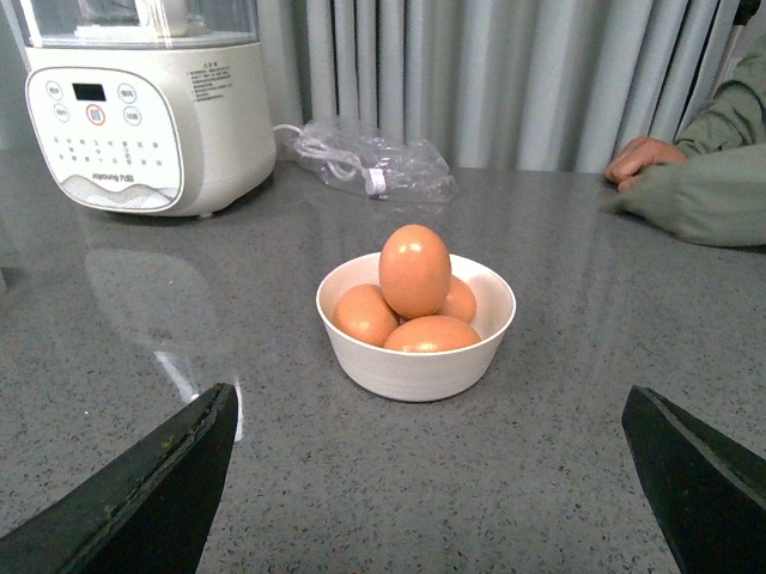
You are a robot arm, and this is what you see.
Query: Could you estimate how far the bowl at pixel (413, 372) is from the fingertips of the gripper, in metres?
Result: 0.147
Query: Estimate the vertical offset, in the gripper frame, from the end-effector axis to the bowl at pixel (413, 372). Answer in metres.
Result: down by 0.089
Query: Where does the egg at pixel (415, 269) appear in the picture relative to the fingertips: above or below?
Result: above
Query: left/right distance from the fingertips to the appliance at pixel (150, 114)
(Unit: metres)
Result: left by 0.214
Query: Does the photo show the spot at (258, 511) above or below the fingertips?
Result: below
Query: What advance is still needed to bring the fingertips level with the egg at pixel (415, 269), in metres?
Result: 0.159
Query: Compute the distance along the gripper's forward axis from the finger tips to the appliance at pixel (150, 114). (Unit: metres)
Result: 0.361
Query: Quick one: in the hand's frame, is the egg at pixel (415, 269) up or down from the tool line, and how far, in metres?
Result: down by 0.051
